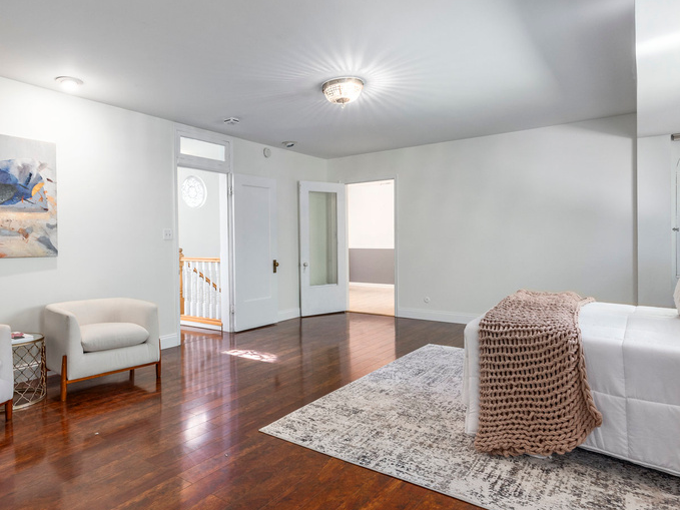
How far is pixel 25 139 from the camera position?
339 centimetres

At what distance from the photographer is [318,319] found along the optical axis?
6.69 meters

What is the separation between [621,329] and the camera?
2614 millimetres

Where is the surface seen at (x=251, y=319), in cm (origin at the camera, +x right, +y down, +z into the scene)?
(-122, 87, 587)

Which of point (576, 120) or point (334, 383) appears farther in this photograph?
point (576, 120)

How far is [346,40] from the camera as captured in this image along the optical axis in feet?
10.1

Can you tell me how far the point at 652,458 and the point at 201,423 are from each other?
238cm

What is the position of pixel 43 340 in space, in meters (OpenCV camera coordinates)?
(-2.32, 0.67, 3.17)

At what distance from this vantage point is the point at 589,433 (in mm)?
2348

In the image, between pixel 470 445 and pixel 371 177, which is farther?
pixel 371 177

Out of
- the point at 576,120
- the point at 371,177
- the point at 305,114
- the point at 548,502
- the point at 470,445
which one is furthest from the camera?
the point at 371,177

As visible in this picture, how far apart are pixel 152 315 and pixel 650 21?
3.76m

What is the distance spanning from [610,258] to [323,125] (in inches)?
143

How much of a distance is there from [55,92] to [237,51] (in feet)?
6.17

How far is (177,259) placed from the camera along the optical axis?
484 centimetres

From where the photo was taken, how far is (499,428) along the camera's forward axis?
2447mm

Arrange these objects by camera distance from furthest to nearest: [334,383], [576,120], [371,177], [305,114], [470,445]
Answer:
[371,177]
[576,120]
[305,114]
[334,383]
[470,445]

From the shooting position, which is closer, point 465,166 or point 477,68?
point 477,68

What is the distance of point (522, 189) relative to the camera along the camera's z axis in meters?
6.01

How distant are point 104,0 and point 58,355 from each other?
8.24ft

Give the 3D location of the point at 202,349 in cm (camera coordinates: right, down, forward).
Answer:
(-154, 105, 474)

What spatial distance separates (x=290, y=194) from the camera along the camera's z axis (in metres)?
6.66

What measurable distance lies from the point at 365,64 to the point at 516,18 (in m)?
1.06
